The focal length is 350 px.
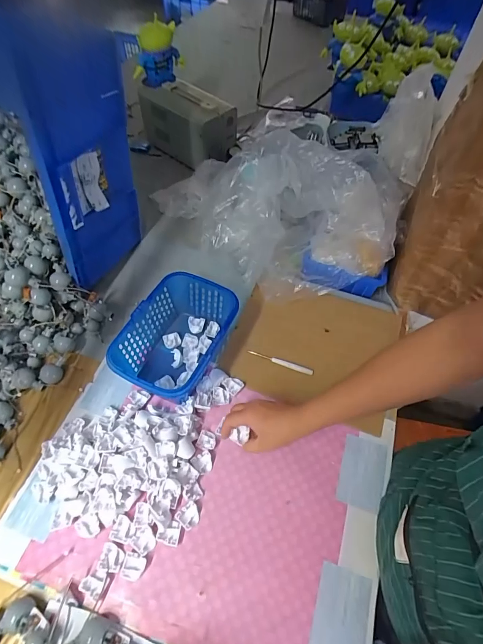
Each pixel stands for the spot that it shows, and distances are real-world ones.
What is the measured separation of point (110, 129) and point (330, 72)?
0.946 m

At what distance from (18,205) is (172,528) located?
60.9 centimetres

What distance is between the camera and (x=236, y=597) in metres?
0.482

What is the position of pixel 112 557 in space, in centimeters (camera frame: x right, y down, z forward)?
(-18.3, 33.3, 49.8)

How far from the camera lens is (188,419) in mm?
575

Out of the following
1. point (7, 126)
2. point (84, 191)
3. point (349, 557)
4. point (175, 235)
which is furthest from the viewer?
point (175, 235)

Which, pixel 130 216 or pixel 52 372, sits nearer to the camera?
pixel 52 372

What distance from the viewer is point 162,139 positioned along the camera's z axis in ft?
3.173

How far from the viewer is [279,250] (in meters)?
0.766

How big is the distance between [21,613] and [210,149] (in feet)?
3.178

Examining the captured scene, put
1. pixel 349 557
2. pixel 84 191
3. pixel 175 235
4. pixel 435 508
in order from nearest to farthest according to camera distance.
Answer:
pixel 435 508
pixel 349 557
pixel 84 191
pixel 175 235

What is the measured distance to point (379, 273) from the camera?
0.725 meters

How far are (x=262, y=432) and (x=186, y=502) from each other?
16.9 cm

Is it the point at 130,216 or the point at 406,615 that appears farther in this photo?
the point at 130,216

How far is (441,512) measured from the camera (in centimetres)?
36.1

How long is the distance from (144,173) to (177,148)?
0.143 meters

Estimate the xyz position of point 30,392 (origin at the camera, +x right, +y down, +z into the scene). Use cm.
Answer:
(-37.5, 12.5, 62.5)

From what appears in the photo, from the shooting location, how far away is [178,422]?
58.0cm

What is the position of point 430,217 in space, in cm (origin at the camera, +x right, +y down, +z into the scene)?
(32.8, -18.1, 60.8)

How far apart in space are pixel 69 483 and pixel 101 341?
26.0cm

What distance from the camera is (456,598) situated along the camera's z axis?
0.313 meters

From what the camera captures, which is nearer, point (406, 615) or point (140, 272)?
point (406, 615)

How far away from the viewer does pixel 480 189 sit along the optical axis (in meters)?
0.530
